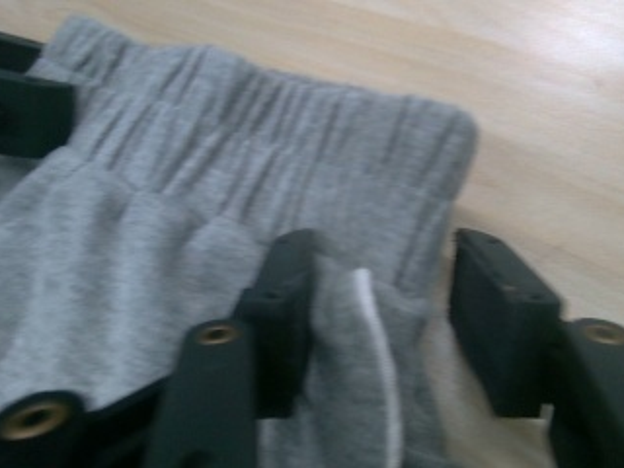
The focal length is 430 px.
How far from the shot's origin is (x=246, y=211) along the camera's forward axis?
0.105m

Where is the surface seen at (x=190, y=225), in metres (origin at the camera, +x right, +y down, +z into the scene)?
(-0.028, -0.002, 0.102)

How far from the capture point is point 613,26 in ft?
0.442

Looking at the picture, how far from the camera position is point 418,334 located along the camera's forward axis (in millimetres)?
89

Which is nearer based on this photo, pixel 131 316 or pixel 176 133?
pixel 131 316

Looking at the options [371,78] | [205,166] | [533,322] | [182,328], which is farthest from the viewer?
[371,78]

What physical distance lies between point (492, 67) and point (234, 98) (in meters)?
0.088

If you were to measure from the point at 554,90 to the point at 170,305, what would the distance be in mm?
130

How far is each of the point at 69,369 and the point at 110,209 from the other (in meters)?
0.037

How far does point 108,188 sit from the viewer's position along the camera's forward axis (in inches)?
4.28

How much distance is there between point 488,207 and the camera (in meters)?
0.121

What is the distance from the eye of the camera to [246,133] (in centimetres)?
11.9

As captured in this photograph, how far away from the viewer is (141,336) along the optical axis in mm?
88

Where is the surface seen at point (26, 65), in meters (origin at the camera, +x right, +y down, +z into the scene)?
(-0.097, -0.058, 0.151)

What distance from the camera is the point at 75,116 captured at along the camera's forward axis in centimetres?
12.5

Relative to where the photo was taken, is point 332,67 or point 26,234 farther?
point 332,67

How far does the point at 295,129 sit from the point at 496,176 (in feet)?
0.203
